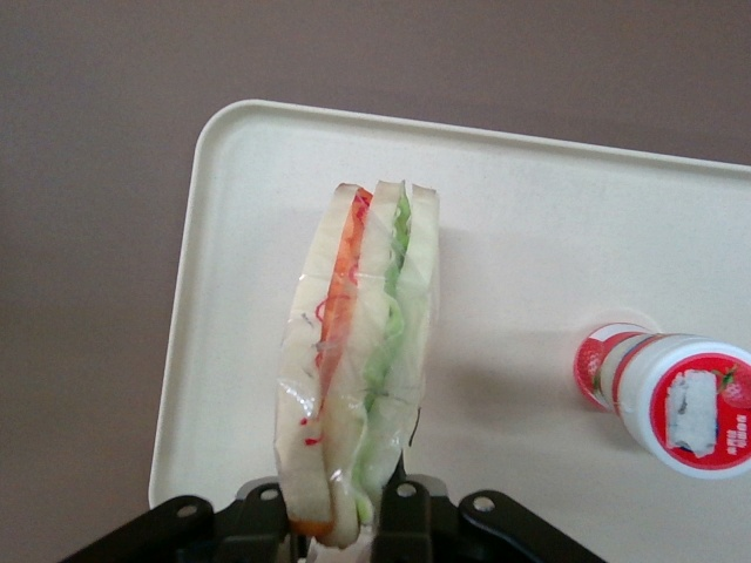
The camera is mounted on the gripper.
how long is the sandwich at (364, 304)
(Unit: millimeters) approx. 111 millimetres
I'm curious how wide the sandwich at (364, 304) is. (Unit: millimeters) approx. 37 millimetres
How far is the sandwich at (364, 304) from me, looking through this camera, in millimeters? approx. 124 millimetres
